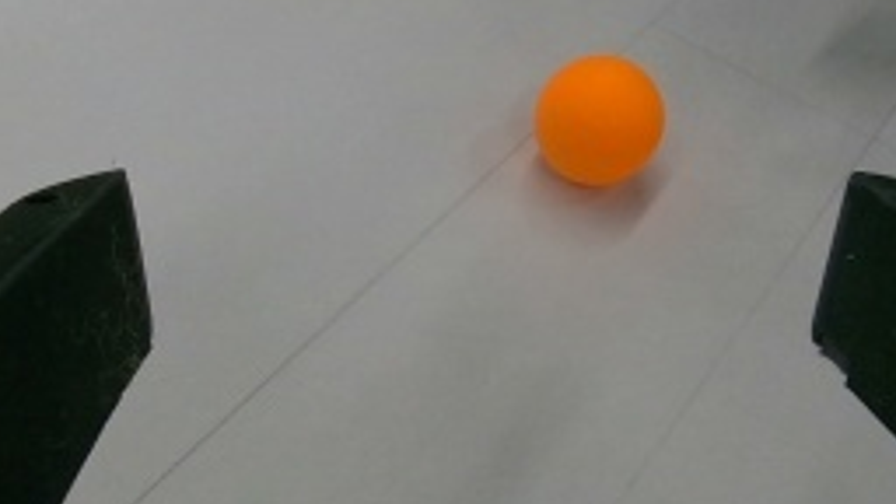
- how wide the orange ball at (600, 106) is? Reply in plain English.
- A grasp on the orange ball at (600, 106) requires a jaw opening of about 0.038 m.
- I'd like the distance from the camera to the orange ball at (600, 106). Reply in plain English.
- Measured from the camera, the orange ball at (600, 106) is 0.224 m away.
